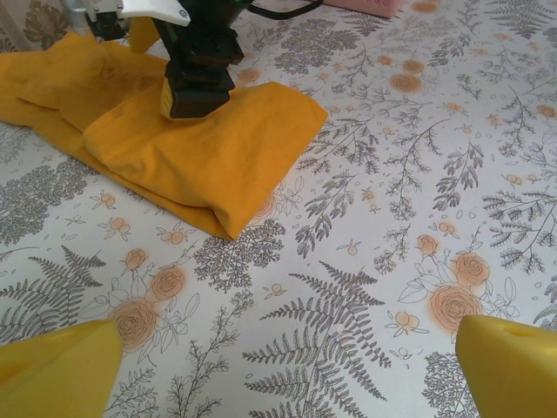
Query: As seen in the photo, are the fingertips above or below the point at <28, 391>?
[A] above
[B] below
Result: A
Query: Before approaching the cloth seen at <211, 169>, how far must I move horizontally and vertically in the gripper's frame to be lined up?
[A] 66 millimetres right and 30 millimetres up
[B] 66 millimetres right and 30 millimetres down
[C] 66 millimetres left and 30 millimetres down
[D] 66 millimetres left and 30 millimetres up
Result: C
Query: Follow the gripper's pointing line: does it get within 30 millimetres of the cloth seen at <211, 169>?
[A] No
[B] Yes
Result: A
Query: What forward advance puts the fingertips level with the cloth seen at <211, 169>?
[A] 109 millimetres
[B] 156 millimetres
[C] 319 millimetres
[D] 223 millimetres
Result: D
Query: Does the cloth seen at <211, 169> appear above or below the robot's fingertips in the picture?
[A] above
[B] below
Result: A
